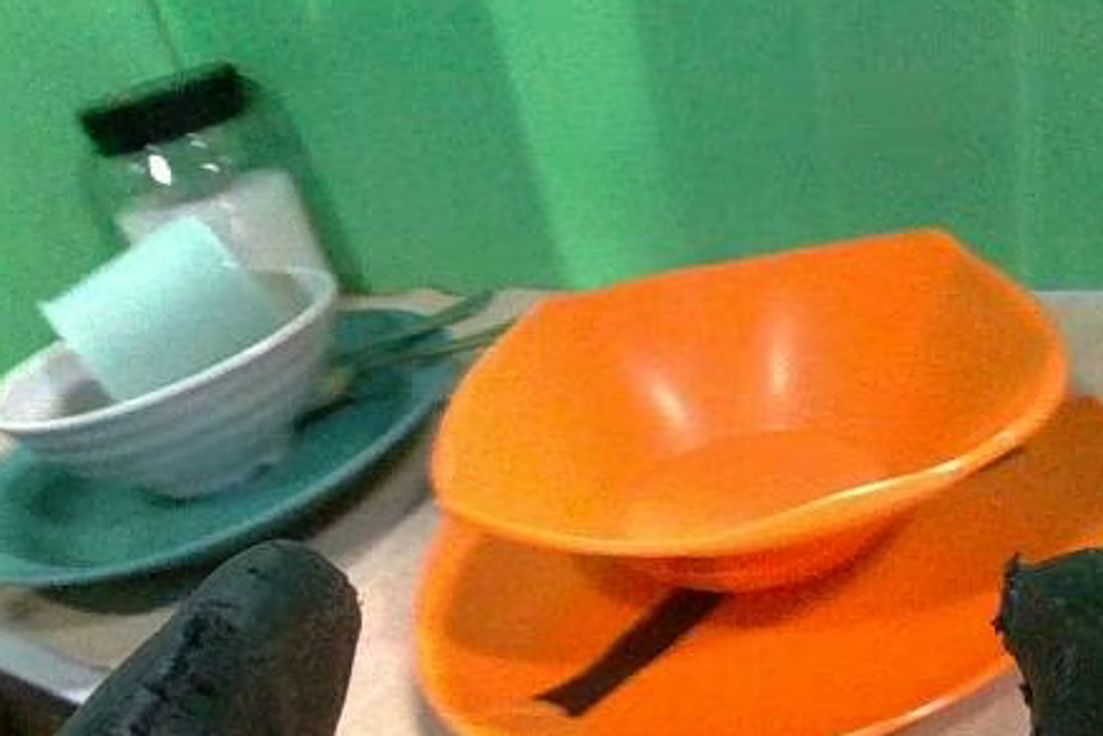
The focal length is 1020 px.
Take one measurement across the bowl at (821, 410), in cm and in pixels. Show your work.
Physical span: about 16.8 cm
Opposite edges: (433, 479), (1064, 367)
Span in the image = sqrt((1064 - 433)^2 + (479 - 367)^2) = 641 px
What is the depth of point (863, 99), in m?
0.42
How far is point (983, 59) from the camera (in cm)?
39.0
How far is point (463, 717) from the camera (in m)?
0.26
